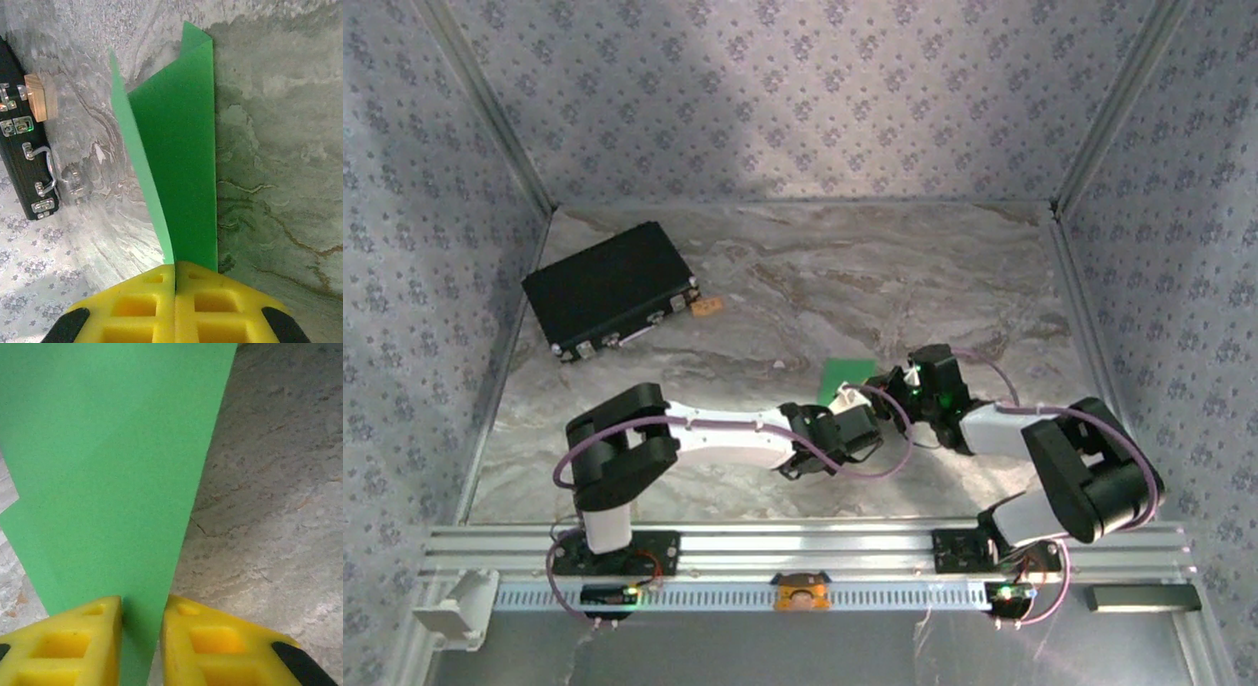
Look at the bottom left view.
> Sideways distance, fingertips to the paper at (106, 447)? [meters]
Roughly 0.010 meters to the left for the paper at (106, 447).
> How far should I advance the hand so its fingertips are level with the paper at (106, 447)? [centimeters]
2.6 centimeters from the fingertips.
